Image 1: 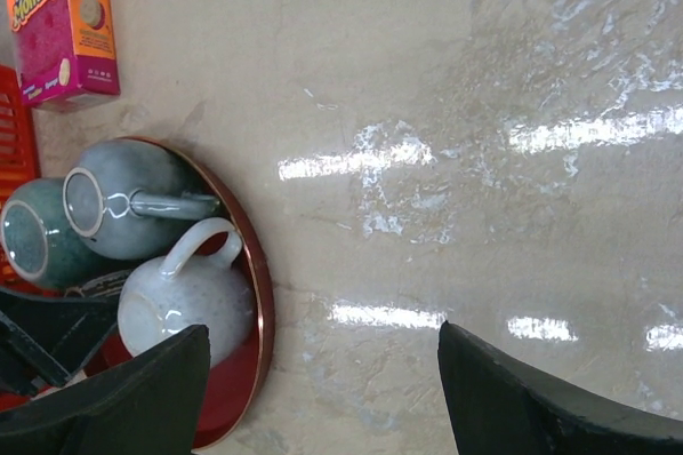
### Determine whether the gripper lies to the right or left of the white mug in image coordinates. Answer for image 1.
right

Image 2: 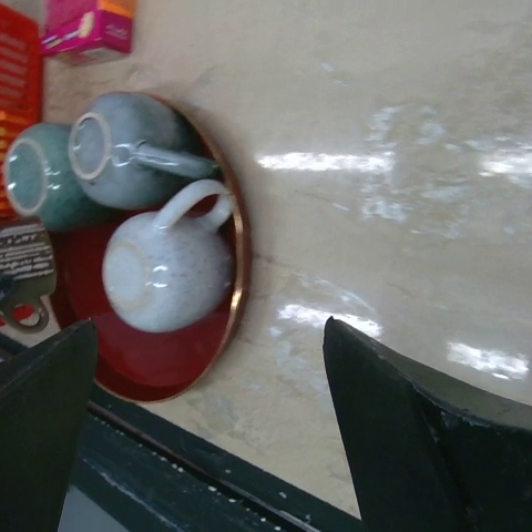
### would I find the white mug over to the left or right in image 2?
left

